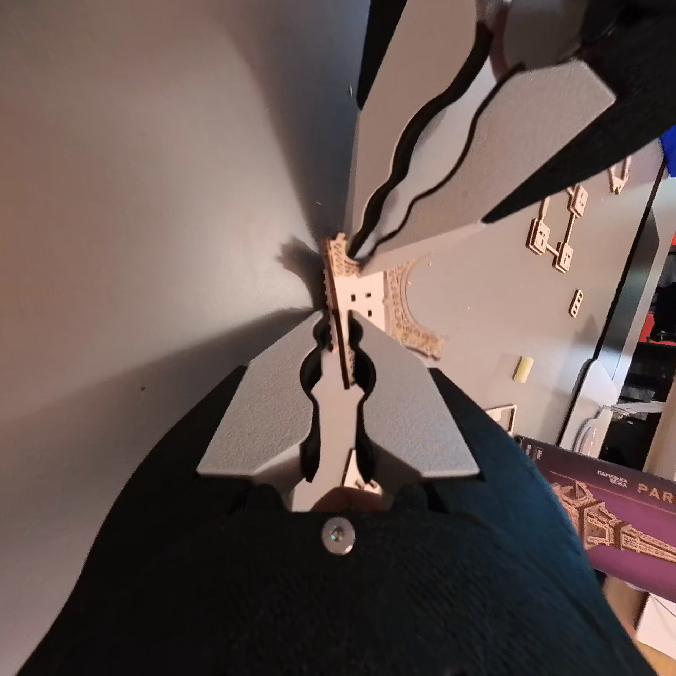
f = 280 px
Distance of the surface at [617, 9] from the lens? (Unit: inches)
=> About 2.6 inches.
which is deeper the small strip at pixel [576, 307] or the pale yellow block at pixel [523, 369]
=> The small strip.
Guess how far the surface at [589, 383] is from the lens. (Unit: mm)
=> About 386 millimeters.
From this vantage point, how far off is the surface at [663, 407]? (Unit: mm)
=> About 297 millimeters.
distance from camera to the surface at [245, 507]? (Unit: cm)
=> About 6.1 centimeters.
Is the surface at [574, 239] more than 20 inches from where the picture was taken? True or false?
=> False.
